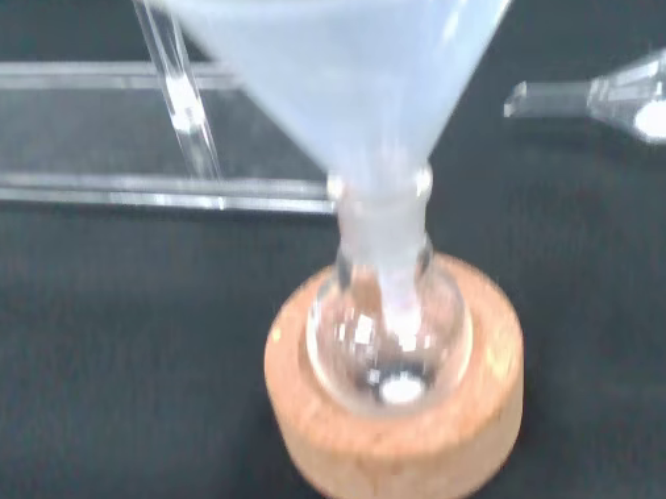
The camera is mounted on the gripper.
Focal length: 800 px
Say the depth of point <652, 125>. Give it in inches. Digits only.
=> 13.3
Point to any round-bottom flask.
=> <392, 342>
